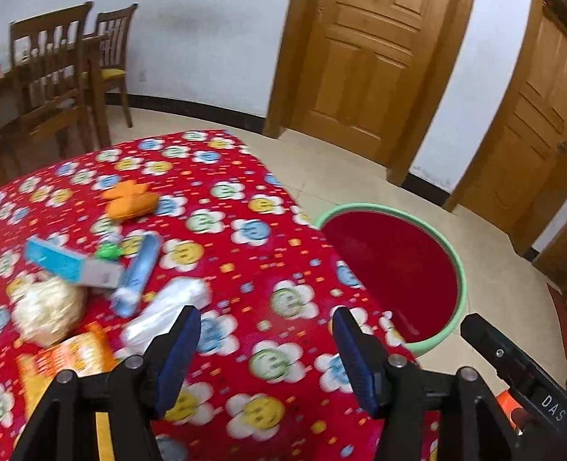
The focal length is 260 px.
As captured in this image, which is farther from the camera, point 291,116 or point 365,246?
point 291,116

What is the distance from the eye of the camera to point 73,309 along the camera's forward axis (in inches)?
5.45

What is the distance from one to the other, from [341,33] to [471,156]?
1.12 meters

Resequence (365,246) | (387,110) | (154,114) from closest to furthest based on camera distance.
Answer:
1. (365,246)
2. (387,110)
3. (154,114)

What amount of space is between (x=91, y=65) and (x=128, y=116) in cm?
63.3

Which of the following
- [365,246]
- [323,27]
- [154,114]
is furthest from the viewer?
[154,114]

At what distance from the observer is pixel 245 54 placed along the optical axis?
1357mm

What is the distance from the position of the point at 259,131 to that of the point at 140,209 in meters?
1.60

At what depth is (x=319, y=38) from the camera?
4.378 feet

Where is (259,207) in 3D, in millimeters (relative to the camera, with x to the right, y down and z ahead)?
(-27, -27, 292)

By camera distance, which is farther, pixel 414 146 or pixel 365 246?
pixel 414 146

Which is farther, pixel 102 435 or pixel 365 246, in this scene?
pixel 365 246

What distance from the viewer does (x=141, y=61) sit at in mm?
1499

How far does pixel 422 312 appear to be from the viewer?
380 mm

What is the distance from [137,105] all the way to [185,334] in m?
2.35

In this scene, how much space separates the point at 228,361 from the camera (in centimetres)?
16.8

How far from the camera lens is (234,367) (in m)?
0.17

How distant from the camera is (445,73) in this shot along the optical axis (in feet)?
3.43

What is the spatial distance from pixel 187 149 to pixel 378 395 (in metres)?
0.39

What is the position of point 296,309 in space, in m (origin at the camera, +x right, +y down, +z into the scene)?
(0.012, 0.066, 0.210)

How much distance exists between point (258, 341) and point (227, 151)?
0.29m

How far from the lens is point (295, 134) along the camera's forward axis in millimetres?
1805

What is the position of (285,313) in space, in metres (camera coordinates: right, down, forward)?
(0.002, 0.068, 0.206)
